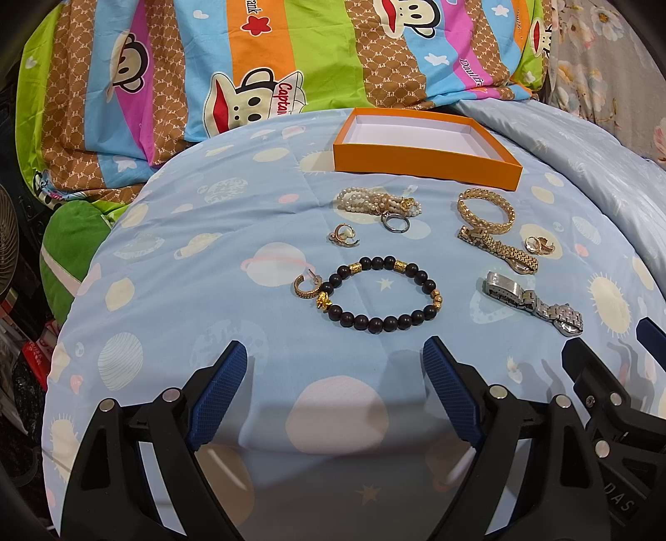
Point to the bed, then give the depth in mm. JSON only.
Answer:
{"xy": [175, 258], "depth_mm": 187}

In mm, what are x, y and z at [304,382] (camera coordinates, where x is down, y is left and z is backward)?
(56, 14, -119)

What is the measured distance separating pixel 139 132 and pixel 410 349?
67.6 cm

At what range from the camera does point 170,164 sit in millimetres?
367

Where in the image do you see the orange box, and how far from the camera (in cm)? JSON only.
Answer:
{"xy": [424, 165], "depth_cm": 22.9}

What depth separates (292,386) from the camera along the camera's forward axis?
0.117 metres

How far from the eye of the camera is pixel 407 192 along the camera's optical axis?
218 mm

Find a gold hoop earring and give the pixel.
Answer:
(306,286)

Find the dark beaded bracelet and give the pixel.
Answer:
[383, 293]

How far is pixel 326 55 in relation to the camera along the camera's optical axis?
0.405m

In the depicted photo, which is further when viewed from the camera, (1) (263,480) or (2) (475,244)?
(2) (475,244)

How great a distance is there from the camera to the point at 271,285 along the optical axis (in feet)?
0.530

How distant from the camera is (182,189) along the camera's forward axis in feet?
0.900

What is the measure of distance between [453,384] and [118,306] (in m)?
0.235

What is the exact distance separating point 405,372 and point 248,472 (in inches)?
3.65

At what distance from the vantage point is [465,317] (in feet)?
0.439

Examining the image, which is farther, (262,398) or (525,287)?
(525,287)

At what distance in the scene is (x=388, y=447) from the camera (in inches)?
3.68

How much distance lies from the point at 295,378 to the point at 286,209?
14.7 centimetres

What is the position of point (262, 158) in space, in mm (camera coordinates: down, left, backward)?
(-147, 93, -305)

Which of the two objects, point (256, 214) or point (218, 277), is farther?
point (256, 214)
